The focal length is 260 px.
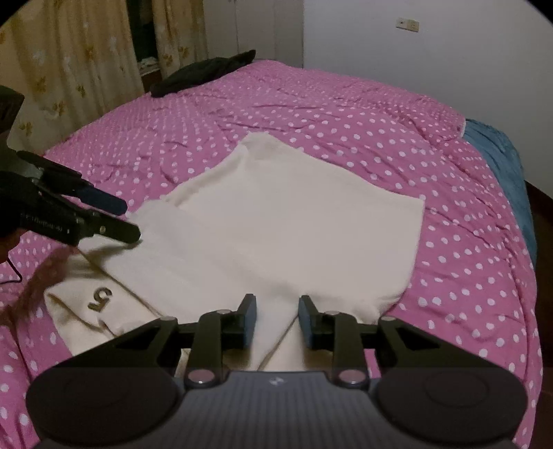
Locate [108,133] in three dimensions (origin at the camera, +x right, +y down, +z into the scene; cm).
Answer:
(-61.9, -39.1, 74.3)

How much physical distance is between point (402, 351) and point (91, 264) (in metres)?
0.235

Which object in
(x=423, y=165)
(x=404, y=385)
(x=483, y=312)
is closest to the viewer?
(x=404, y=385)

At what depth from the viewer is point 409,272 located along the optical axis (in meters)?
0.208

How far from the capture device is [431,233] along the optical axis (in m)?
0.272

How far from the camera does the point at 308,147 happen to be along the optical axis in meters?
0.352

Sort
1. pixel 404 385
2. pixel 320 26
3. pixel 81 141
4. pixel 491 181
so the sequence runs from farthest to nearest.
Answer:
1. pixel 320 26
2. pixel 81 141
3. pixel 491 181
4. pixel 404 385

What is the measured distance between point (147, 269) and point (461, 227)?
36.3 centimetres

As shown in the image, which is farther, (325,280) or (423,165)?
(423,165)

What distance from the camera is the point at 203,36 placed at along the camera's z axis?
5.552ft

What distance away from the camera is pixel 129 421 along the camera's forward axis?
3.6cm

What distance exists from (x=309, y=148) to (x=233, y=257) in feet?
0.766

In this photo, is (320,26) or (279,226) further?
(320,26)

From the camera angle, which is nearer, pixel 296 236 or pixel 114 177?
pixel 296 236

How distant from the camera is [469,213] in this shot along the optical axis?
29.2 cm

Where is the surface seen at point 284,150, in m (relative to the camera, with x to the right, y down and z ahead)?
(0.012, -0.123, 0.341)

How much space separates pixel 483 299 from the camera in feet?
0.677

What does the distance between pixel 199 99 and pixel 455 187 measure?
2.201 feet

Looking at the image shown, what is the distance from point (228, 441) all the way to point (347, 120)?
42.3 centimetres

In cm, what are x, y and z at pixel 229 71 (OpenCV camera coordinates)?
(-23.3, -82.9, 106.2)

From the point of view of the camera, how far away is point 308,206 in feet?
0.927

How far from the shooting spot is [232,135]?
414 mm

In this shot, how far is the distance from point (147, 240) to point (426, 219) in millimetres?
317
